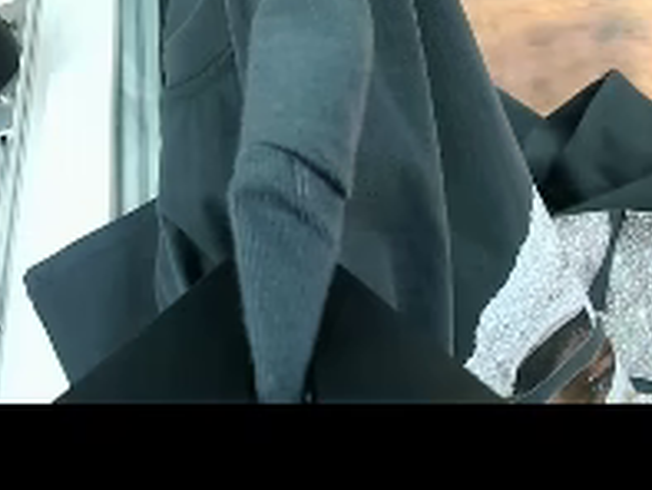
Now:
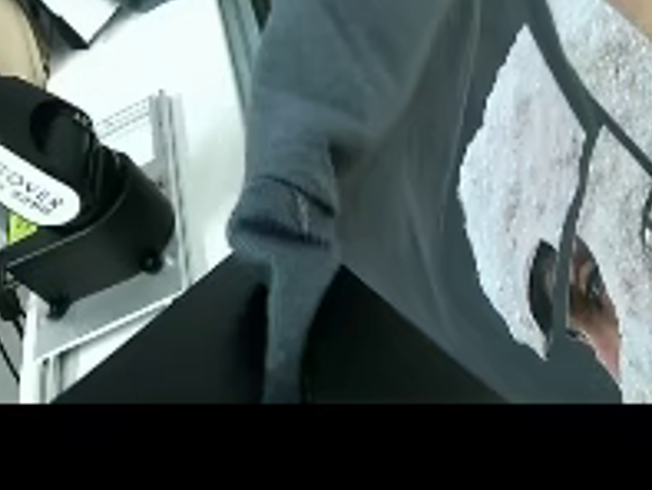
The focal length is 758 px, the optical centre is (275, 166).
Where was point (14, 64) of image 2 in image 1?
out of view
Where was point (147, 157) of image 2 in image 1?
out of view
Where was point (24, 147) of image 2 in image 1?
out of view
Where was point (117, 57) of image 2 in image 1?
out of view
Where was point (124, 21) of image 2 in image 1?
out of view
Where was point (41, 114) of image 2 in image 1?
out of view
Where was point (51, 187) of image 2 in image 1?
out of view
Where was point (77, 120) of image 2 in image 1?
out of view
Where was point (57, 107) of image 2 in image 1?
out of view
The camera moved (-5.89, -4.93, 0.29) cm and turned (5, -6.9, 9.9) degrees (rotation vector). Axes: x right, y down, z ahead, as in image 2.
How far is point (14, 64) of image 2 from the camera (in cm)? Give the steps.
In image 1: out of view, so can't triangulate
Depth by eye ≈ 100.5 cm
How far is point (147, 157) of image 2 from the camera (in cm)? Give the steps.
In image 1: out of view, so can't triangulate
Depth by eye ≈ 80.6 cm
